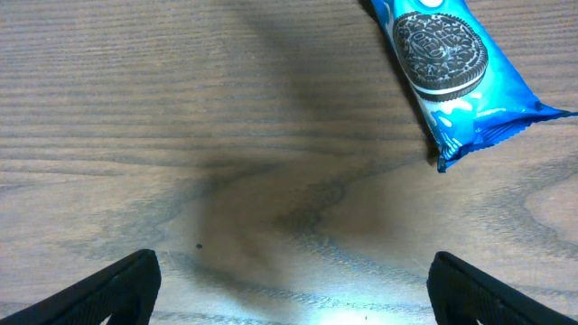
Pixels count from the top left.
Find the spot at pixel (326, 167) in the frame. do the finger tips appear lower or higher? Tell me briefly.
The finger tips are lower in the frame.
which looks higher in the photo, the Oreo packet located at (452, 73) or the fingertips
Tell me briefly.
In the photo, the Oreo packet located at (452, 73) appears higher than the fingertips.
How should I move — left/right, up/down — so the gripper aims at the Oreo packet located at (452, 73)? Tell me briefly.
Move 2.8 in right and 2.0 in up.
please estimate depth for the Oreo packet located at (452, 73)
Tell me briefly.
Roughly 5.0 in from the viewpoint.
